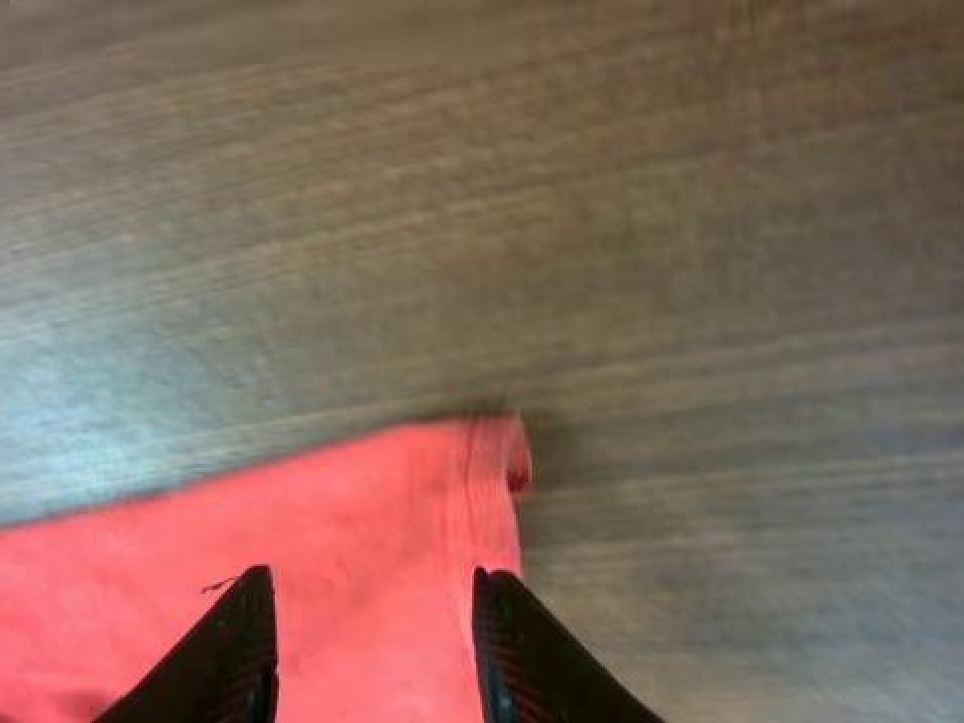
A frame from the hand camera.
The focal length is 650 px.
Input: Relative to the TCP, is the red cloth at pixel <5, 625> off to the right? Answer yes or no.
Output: no
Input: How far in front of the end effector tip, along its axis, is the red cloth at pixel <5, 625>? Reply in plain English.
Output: The remaining forward travel before the fingers are even with the red cloth at pixel <5, 625> is 2.4 in.
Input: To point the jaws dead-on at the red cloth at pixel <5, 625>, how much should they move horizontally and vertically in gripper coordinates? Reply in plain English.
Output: The sideways and vertical offset from the gripper's axis to the red cloth at pixel <5, 625> is 4.2 in left and 2.8 in down.
